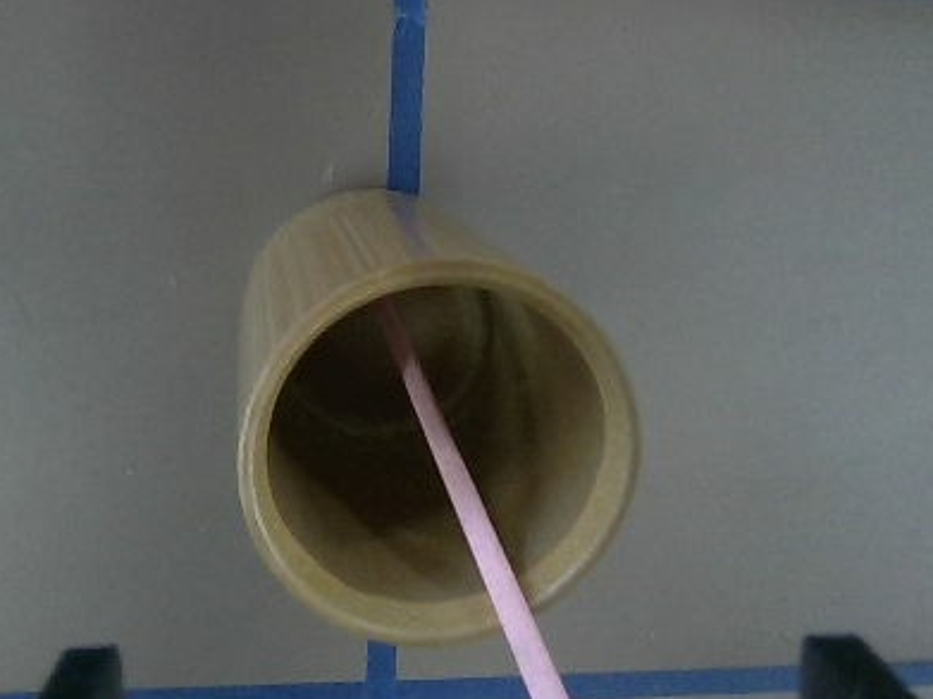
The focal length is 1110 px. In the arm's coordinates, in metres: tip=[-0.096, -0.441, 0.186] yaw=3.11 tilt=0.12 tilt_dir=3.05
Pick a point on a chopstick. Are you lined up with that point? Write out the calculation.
Chopstick: at (490, 559)
Spot straight below the gripper: (344, 385)
Offset right in the image ≈ 0.021 m
Offset up in the image ≈ -0.013 m
Image right, in the arm's axes = (cos(yaw), sin(yaw)) = (cos(3.11), sin(3.11)) = (-1.000, 0.032)
Image up, in the arm's axes = (-sin(yaw), cos(yaw)) = (-0.032, -1.000)
Move = offset right × image right + offset up × image up = 0.021 × (-1.000, 0.032) + (-0.013) × (-0.032, -1.000) = (-0.021, 0.014) m
Goal = tip + move = (-0.096, -0.441) + (-0.021, 0.014) = (-0.117, -0.427) m
Length of the move = √((-0.021)² + 0.014²) = 0.025 m
Lined up (within 0.02 m)? 0.025 ≥ 0.02, so no
